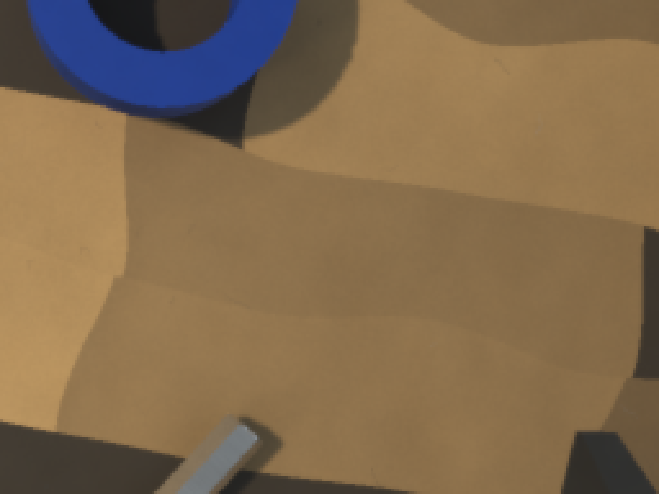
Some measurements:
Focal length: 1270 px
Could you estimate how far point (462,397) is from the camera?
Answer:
Roughly 27.7 cm from the viewpoint.
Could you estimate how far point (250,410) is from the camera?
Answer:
Roughly 26.7 cm from the viewpoint.
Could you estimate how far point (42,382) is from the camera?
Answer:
Roughly 25.8 cm from the viewpoint.
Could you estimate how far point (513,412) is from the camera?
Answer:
Roughly 28.0 cm from the viewpoint.
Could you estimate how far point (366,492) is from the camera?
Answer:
Roughly 27.3 cm from the viewpoint.
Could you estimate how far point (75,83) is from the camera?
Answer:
Roughly 25.2 cm from the viewpoint.
